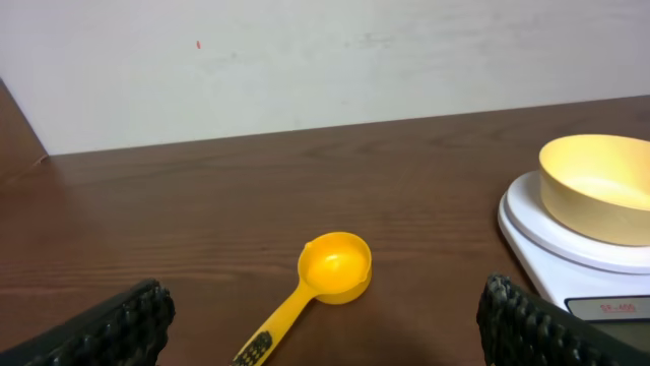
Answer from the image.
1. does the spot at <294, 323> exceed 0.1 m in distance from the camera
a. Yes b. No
a
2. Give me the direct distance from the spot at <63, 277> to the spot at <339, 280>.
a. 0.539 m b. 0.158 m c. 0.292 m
c
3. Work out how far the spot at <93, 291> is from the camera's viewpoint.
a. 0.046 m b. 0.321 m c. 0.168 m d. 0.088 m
b
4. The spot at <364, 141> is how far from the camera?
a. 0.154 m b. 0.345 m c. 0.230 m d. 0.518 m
d
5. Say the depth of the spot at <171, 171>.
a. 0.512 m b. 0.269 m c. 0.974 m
a
